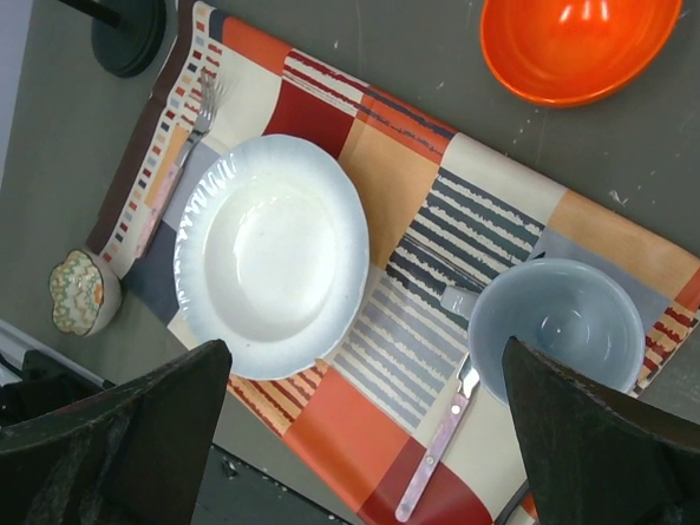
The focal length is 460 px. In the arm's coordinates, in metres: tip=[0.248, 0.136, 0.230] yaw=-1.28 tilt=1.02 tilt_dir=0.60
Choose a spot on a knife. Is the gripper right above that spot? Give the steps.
Knife: at (437, 445)
Spot straight below the gripper: (464, 338)
Gap right in the picture ≈ -0.046 m
Gap up in the picture ≈ -0.085 m
Picture right, in the arm's axes = (cos(yaw), sin(yaw)) = (cos(-1.28), sin(-1.28)) = (0.287, -0.958)
Picture up, in the arm's axes = (-sin(yaw), cos(yaw)) = (0.958, 0.287)
Move = gap right × picture right + gap up × picture up = -0.046 × (0.287, -0.958) + (-0.085) × (0.958, 0.287) = (-0.095, 0.020) m
Target = tip + move = (0.248, 0.136) + (-0.095, 0.020) = (0.153, 0.156) m
Distance to move = √((-0.095)² + 0.020²) = 0.097 m
Lined up (within 0.02 m)? 0.097 ≥ 0.02, so no
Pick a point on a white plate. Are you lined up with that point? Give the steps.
White plate: at (272, 260)
Spot straight below the gripper: (464, 338)
Gap right in the picture ≈ -0.202 m
Gap up in the picture ≈ 0.065 m
Picture right, in the arm's axes = (cos(yaw), sin(yaw)) = (cos(-1.28), sin(-1.28)) = (0.287, -0.958)
Picture up, in the arm's axes = (-sin(yaw), cos(yaw)) = (0.958, 0.287)
Move = gap right × picture right + gap up × picture up = -0.202 × (0.287, -0.958) + 0.065 × (0.958, 0.287) = (0.004, 0.212) m
Target = tip + move = (0.248, 0.136) + (0.004, 0.212) = (0.252, 0.348) m
Distance to move = √(0.004² + 0.212²) = 0.212 m
Lined up (within 0.02 m)? 0.212 ≥ 0.02, so no
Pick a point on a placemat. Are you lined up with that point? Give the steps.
Placemat: at (457, 212)
Spot straight below the gripper: (464, 338)
Gap right in the picture ≈ -0.029 m
Gap up in the picture ≈ 0.093 m
Picture right, in the arm's axes = (cos(yaw), sin(yaw)) = (cos(-1.28), sin(-1.28)) = (0.287, -0.958)
Picture up, in the arm's axes = (-sin(yaw), cos(yaw)) = (0.958, 0.287)
Move = gap right × picture right + gap up × picture up = -0.029 × (0.287, -0.958) + 0.093 × (0.958, 0.287) = (0.081, 0.054) m
Target = tip + move = (0.248, 0.136) + (0.081, 0.054) = (0.329, 0.190) m
Distance to move = √(0.081² + 0.054²) = 0.097 m
Lined up (within 0.02 m)? 0.097 ≥ 0.02, so no
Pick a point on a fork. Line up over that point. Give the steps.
Fork: at (208, 105)
Spot straight below the gripper: (464, 338)
Gap right in the picture ≈ -0.291 m
Gap up in the picture ≈ 0.231 m
Picture right, in the arm's axes = (cos(yaw), sin(yaw)) = (cos(-1.28), sin(-1.28)) = (0.287, -0.958)
Picture up, in the arm's axes = (-sin(yaw), cos(yaw)) = (0.958, 0.287)
Move = gap right × picture right + gap up × picture up = -0.291 × (0.287, -0.958) + 0.231 × (0.958, 0.287) = (0.138, 0.345) m
Target = tip + move = (0.248, 0.136) + (0.138, 0.345) = (0.386, 0.481) m
Distance to move = √(0.138² + 0.345²) = 0.372 m
Lined up before moving (within 0.02 m)? 0.372 ≥ 0.02, so no
